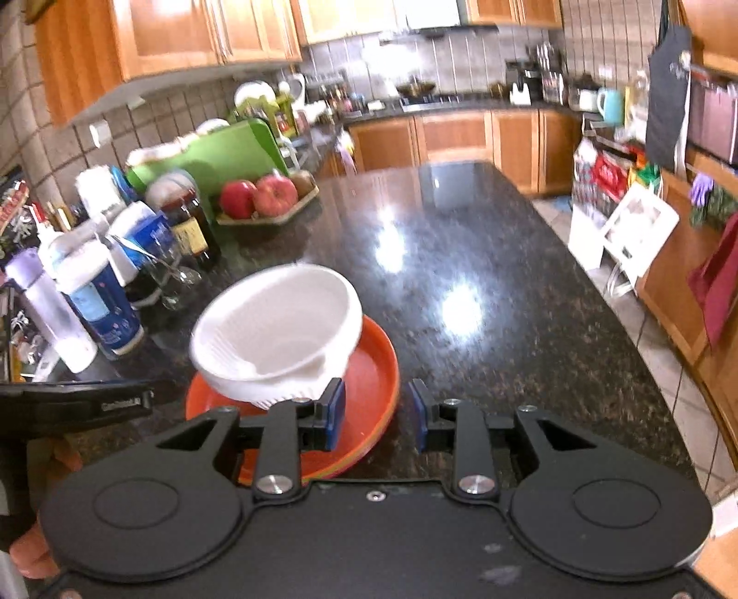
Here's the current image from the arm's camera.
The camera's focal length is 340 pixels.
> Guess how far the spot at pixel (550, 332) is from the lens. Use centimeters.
About 30.9 cm.
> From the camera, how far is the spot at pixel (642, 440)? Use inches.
About 7.8 in from the camera.
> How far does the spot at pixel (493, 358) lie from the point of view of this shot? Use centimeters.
29.8 cm.
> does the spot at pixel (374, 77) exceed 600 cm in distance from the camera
No
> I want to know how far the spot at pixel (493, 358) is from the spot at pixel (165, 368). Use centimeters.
36.6 cm
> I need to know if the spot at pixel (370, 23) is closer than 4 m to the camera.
Yes
